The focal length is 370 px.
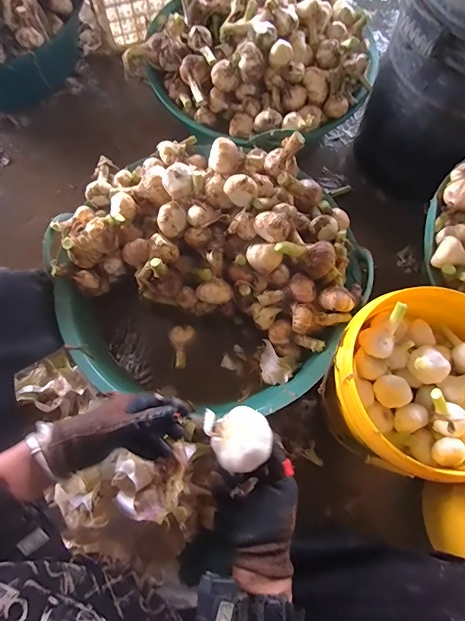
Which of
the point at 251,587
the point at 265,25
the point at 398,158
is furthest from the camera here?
the point at 398,158

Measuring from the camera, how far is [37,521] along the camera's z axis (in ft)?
1.17

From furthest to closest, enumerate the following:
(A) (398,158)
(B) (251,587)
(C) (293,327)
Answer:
(A) (398,158), (C) (293,327), (B) (251,587)

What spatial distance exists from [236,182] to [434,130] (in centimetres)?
47.0

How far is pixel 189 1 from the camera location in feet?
2.59

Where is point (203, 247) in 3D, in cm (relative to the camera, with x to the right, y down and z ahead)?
(-5.0, -10.8, 63.5)

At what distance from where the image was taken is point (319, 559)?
44.2 centimetres

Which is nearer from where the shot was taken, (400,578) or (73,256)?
(400,578)

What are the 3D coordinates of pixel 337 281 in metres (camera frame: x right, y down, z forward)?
(0.175, -0.048, 0.615)

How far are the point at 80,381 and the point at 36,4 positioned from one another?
0.87m

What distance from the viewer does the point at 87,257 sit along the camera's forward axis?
655 millimetres

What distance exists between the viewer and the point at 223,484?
0.40 metres

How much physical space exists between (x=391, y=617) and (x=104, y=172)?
768 millimetres

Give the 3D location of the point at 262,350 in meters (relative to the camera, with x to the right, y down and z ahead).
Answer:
(0.053, 0.072, 0.664)

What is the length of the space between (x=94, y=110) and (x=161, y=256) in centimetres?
67.9

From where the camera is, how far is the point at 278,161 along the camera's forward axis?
669 millimetres

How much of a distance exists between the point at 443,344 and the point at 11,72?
1.10 metres

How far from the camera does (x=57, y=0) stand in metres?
0.88

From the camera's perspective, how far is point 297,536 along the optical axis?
652 millimetres

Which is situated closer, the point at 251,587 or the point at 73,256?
the point at 251,587

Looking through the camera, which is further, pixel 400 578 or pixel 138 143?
pixel 138 143

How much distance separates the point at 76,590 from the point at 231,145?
59.5 cm

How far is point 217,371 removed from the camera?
0.68m
